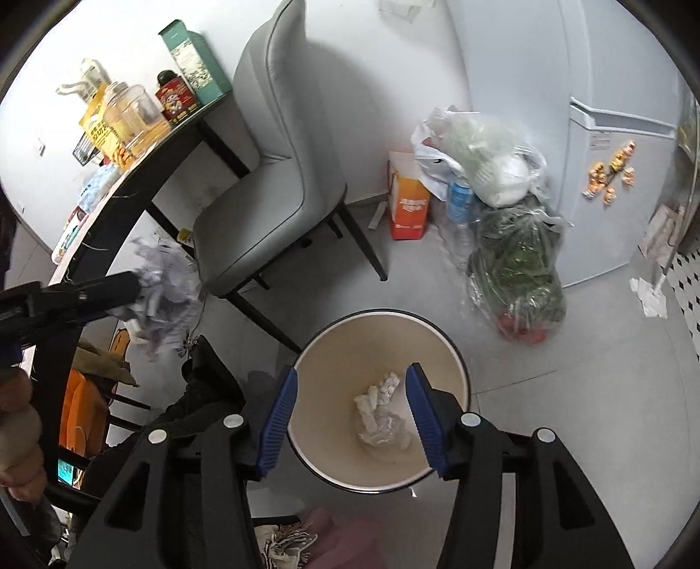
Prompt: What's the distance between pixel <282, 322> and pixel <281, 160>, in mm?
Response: About 559 millimetres.

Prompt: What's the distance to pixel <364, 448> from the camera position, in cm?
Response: About 47.6 centimetres.

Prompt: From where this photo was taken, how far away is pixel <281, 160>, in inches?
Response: About 28.9 inches.

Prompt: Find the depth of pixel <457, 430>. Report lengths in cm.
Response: About 7.3 centimetres.

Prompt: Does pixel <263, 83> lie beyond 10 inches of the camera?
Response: Yep.

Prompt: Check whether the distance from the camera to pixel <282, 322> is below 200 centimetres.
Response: Yep.

